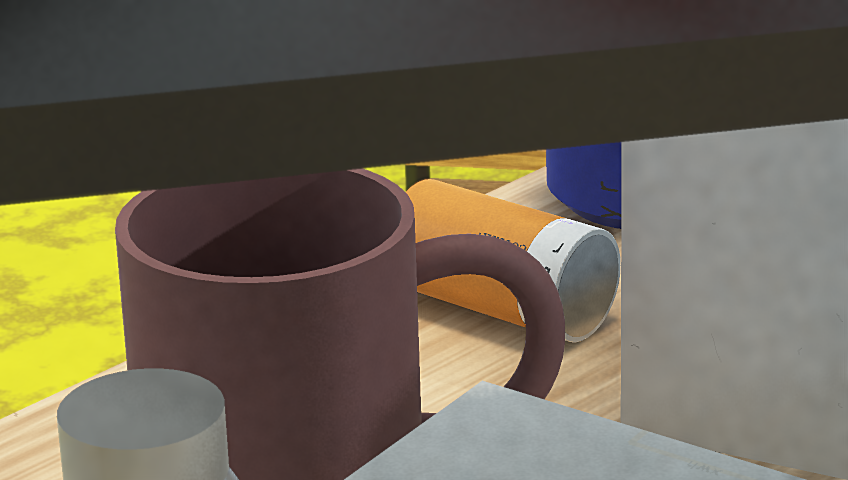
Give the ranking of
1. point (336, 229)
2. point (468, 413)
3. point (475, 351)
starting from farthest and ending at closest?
1. point (475, 351)
2. point (336, 229)
3. point (468, 413)

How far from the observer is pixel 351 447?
60.5cm

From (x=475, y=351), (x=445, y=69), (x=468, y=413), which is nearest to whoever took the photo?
(x=445, y=69)

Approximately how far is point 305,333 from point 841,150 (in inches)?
5.43

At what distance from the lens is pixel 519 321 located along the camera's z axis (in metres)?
0.727

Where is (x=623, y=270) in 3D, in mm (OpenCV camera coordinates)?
(51, 8, 662)

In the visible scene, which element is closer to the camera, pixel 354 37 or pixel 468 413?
pixel 354 37

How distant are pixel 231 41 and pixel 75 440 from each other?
0.135 m

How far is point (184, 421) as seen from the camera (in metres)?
0.457

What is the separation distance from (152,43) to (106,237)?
6.777 ft

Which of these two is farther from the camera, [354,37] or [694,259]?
[694,259]

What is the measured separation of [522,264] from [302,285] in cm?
6.5

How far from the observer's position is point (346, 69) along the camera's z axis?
32.7 centimetres

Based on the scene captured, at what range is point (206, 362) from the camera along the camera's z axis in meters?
0.592

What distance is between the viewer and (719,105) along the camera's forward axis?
337 millimetres

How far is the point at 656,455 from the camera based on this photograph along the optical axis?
1.667 feet

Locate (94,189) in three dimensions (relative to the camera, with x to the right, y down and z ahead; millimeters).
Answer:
(-42, -6, 325)

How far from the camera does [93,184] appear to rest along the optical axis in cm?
32.5

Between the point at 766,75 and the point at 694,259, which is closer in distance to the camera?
the point at 766,75

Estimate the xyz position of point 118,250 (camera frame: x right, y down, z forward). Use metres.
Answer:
(-0.072, 0.002, 0.605)

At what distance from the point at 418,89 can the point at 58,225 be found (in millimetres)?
2114

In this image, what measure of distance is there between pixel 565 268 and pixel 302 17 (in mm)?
373

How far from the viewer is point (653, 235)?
0.653m
